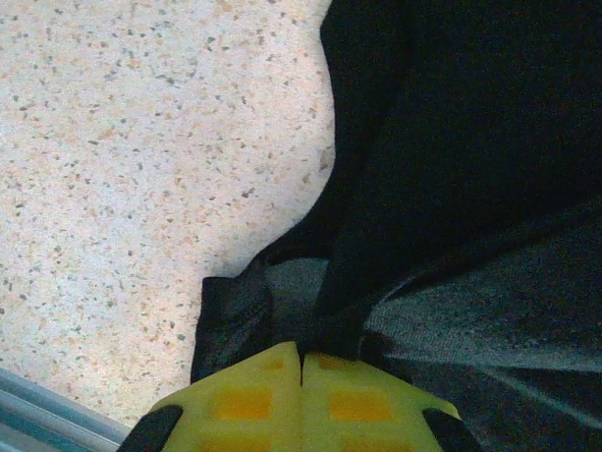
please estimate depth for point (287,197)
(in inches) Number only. 6.5
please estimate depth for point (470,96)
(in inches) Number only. 5.7
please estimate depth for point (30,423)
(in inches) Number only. 7.8
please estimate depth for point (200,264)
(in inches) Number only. 6.8
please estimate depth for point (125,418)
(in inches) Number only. 7.6
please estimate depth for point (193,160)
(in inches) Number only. 6.6
